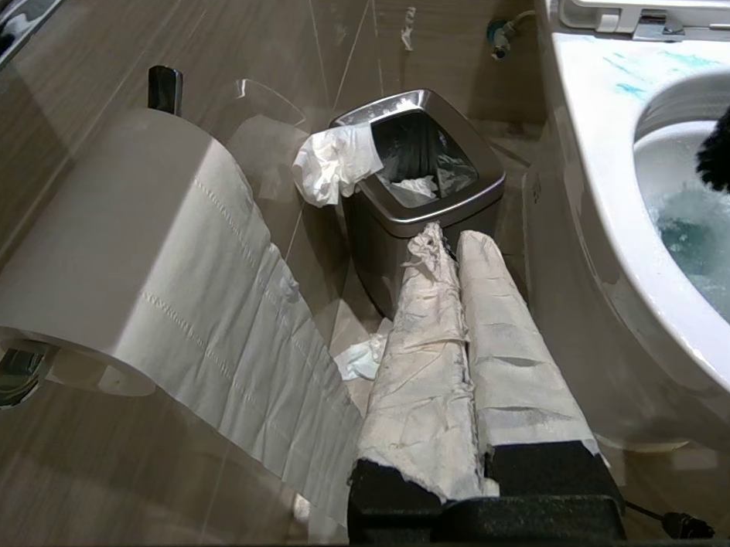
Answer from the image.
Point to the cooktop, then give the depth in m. cooktop not visible
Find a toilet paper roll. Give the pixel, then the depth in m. (111, 250), 0.200 metres
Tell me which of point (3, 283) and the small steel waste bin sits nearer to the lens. point (3, 283)
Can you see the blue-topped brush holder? no
